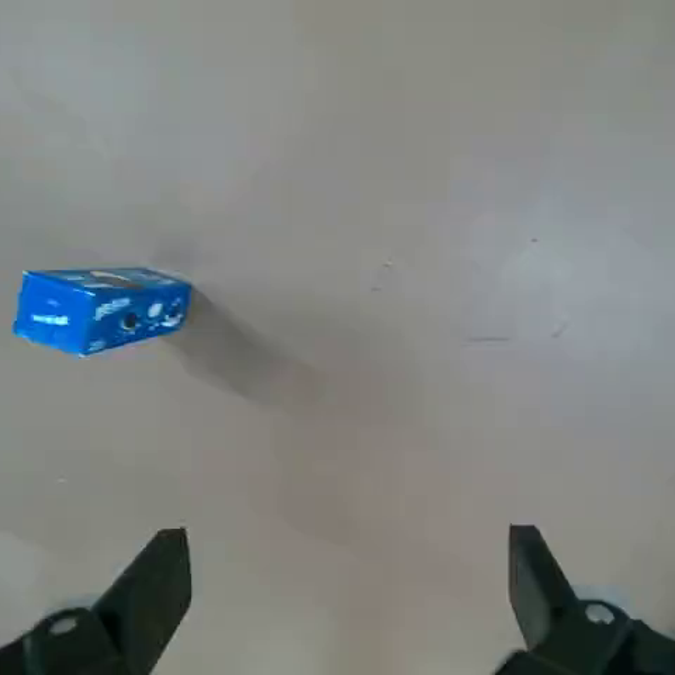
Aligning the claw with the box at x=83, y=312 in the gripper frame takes 22.9 cm left and 4.4 cm up.
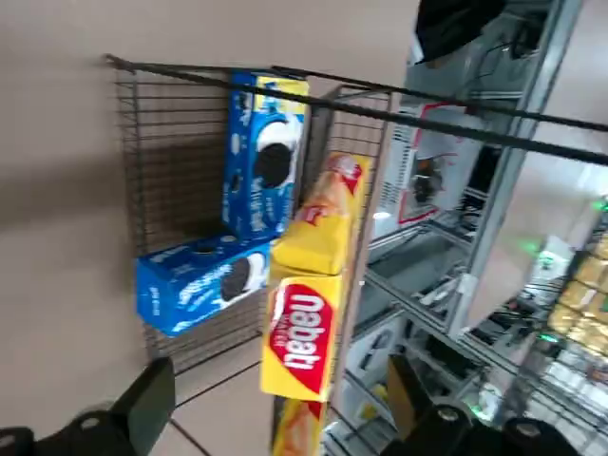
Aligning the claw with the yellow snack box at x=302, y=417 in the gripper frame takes 0.5 cm right and 13.8 cm down.
